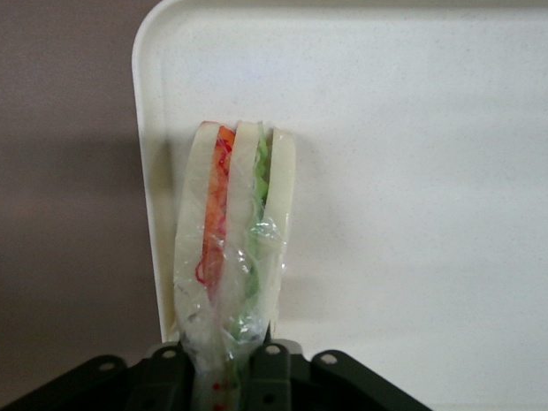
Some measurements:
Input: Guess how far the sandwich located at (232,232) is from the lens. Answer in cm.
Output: around 13.1 cm
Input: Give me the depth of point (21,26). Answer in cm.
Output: around 17.3 cm
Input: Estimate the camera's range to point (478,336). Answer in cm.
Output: around 22.1 cm
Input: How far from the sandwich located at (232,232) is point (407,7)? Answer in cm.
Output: around 14.1 cm
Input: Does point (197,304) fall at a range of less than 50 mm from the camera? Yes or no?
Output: no
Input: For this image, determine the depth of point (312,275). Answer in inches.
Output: around 8.2 in
